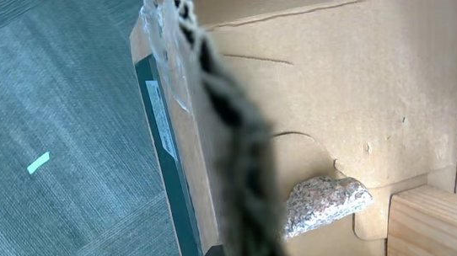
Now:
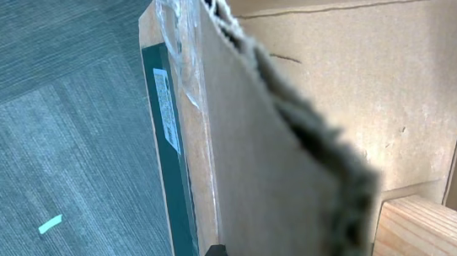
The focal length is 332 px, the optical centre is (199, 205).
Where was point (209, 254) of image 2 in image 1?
on the gripper
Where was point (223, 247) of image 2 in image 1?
on the gripper
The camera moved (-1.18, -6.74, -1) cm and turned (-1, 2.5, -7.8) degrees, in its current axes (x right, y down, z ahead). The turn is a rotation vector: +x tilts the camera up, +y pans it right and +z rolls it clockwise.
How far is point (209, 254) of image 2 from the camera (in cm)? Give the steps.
Match in image 1: it moves with the camera, so can't triangulate
Depth by eye ~ 9.5 cm
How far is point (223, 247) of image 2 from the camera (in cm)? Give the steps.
Match in image 1: it moves with the camera, so can't triangulate
Depth by eye ~ 9.9 cm
